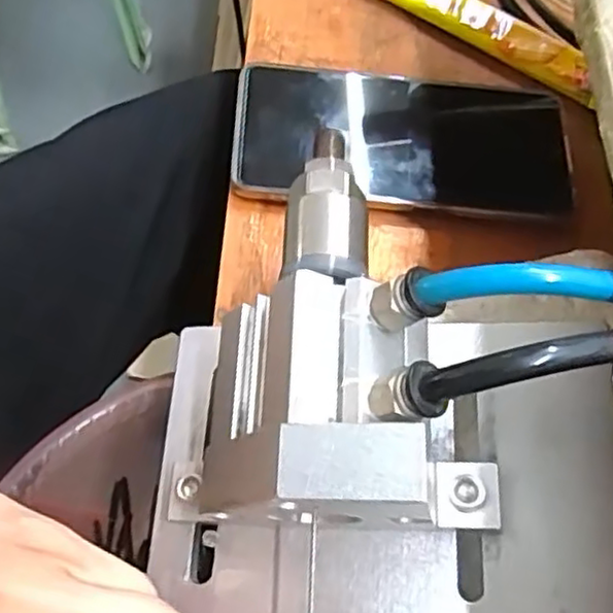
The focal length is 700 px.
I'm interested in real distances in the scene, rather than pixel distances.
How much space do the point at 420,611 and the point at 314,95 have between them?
0.768 ft

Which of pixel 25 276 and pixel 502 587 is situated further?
pixel 25 276

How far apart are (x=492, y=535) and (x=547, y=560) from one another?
0.017 meters

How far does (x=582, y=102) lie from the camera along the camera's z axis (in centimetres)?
37.3

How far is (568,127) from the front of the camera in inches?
14.11

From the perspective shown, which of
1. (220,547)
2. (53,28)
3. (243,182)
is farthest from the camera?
(53,28)

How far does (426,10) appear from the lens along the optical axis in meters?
0.381

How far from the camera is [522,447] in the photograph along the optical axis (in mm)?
233

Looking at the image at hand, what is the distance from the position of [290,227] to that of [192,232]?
0.187m

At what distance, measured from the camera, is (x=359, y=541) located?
233mm

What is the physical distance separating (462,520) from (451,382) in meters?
0.063

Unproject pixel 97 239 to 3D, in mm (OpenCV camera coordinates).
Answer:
(-125, -40, 415)

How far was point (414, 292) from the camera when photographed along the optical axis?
18.9 centimetres

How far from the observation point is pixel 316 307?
0.207m

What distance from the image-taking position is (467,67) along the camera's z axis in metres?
0.380

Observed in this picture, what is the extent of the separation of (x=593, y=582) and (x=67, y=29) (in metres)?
1.529

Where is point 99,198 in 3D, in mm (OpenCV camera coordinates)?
(-126, -66, 422)

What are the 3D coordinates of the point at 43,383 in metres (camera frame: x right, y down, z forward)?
(-0.155, 0.046, 0.413)

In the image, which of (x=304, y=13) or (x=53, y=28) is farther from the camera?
(x=53, y=28)

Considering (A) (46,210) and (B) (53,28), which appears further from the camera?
(B) (53,28)

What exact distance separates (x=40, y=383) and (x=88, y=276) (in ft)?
0.229

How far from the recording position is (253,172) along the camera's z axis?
1.047 feet

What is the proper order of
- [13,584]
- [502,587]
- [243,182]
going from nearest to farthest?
[13,584] → [502,587] → [243,182]
